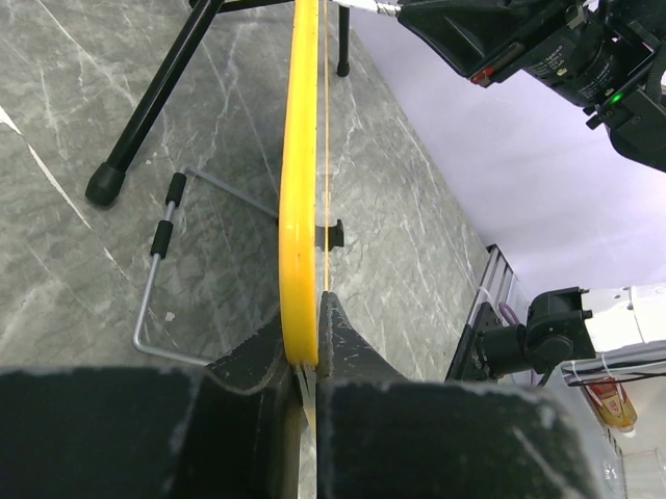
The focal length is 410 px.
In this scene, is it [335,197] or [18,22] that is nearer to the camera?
[18,22]

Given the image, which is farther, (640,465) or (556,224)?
(640,465)

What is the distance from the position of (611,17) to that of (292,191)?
0.384 meters

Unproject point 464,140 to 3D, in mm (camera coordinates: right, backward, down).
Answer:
(243, -741, -203)

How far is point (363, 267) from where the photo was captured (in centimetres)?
45.9

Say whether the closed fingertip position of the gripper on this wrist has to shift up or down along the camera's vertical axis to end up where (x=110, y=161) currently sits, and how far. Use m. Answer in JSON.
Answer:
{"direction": "up", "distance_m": 0.076}

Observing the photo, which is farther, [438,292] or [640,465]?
[640,465]

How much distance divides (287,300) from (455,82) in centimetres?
73.7

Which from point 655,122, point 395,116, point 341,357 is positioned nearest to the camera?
point 341,357

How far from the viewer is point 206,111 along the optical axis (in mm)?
375

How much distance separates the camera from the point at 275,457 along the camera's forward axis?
0.206ft

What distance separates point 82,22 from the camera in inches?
12.37

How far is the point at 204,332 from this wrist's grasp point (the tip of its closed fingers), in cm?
16.9

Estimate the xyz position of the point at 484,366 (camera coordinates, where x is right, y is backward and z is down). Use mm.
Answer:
(207, -549, 155)

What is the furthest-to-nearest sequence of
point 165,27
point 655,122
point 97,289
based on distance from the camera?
point 165,27 > point 655,122 > point 97,289

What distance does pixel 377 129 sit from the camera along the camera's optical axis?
2.033 ft

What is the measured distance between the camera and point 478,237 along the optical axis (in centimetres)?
75.9

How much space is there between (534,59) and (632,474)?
2.949ft

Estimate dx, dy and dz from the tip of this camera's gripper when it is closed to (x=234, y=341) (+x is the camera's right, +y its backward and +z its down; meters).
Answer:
(-0.067, -0.155, 0.049)

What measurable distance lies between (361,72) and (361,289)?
40.2 cm

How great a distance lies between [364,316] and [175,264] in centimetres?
20.7

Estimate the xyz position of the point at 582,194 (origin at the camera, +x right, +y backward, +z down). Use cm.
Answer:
(43.3, -69.7, -9.9)

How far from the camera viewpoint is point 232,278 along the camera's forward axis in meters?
0.326

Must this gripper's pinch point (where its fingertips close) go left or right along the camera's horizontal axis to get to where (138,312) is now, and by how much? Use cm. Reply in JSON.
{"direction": "left", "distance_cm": 11.9}

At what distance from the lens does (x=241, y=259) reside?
33.9cm

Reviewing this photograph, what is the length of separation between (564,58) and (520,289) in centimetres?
57.0

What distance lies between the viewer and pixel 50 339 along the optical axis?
22.3 centimetres
